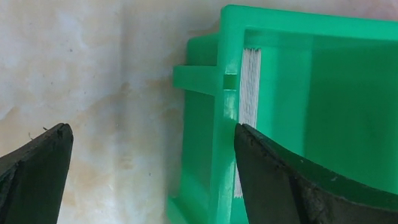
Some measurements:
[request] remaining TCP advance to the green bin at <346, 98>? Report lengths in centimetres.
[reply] About 5.2 centimetres along the axis.
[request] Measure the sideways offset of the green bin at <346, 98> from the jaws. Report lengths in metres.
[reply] Roughly 0.128 metres right.
